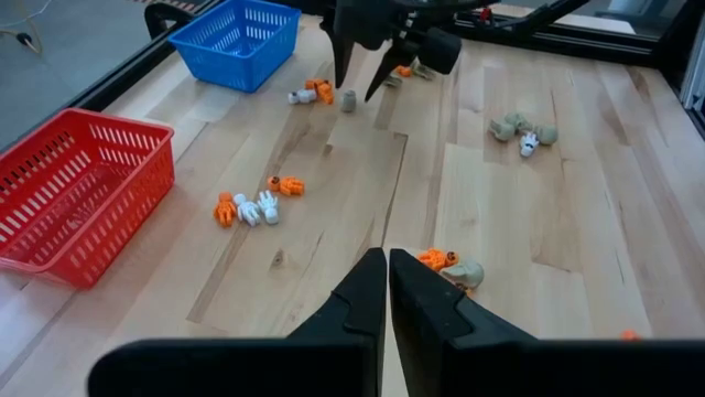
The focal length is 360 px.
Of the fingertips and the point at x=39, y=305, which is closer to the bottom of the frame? The point at x=39, y=305 is nearer the bottom of the frame than the fingertips.
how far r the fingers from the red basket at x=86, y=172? Something like 368 mm.
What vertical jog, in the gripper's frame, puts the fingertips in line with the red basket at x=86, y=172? It's 36 mm down in the gripper's frame.
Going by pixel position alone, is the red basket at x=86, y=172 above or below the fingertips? In the picture, the red basket at x=86, y=172 is above the fingertips.
